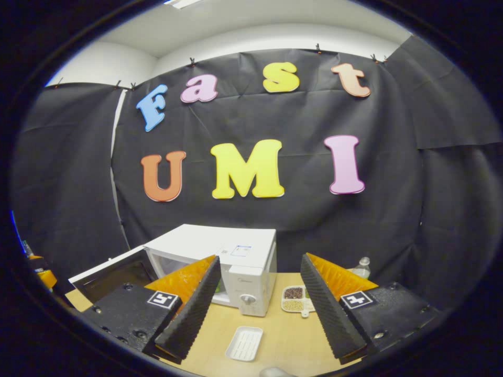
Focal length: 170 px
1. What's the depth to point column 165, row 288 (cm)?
about 8.3cm
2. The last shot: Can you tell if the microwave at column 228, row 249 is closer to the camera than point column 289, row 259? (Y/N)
Y
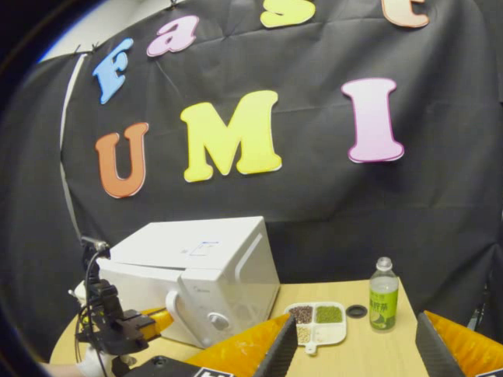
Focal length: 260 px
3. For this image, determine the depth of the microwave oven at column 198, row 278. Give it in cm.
about 42.0cm
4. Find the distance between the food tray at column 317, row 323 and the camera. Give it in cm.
about 51.9cm
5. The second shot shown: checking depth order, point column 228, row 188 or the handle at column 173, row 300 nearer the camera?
the handle at column 173, row 300
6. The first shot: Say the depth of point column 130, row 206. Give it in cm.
about 94.1cm
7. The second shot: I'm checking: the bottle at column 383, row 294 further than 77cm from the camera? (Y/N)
N
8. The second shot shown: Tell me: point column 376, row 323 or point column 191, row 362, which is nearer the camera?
point column 191, row 362
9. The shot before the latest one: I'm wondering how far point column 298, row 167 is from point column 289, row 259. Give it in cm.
about 52.0cm
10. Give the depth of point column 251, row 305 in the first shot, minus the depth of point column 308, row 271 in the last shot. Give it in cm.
-45.8cm
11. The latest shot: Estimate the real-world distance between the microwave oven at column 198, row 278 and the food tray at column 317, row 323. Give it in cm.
about 33.1cm
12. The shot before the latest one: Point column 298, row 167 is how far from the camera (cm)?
about 74.7cm
